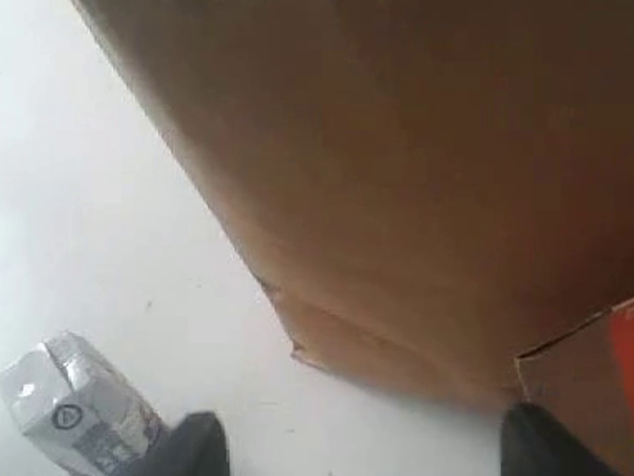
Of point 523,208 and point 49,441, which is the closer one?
point 523,208

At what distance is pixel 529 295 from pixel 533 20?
0.123m

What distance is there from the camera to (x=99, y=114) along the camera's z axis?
72.6cm

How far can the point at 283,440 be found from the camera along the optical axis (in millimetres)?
458

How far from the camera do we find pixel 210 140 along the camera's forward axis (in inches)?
12.83

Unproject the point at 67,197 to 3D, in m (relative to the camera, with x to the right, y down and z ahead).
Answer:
(-0.197, -0.032, 0.660)

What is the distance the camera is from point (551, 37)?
21.9cm

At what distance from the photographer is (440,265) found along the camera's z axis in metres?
0.311

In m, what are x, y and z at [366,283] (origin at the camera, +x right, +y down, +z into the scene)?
(0.021, 0.020, 0.350)

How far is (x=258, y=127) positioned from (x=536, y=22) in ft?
0.390

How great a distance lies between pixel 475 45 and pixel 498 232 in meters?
0.078

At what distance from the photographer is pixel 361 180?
296 millimetres

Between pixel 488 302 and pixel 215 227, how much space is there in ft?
1.012

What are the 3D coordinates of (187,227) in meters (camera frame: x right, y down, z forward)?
(-0.094, -0.008, 0.598)

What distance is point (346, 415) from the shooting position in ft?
1.500

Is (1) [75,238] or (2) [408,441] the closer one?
(2) [408,441]

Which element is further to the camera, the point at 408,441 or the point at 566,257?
the point at 408,441

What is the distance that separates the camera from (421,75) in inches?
9.65

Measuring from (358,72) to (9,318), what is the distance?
1.364ft

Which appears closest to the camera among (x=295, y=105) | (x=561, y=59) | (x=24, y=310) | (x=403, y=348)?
(x=561, y=59)

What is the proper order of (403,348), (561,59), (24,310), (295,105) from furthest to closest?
1. (24,310)
2. (403,348)
3. (295,105)
4. (561,59)

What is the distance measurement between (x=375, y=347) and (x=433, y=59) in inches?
7.69

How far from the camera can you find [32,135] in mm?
731
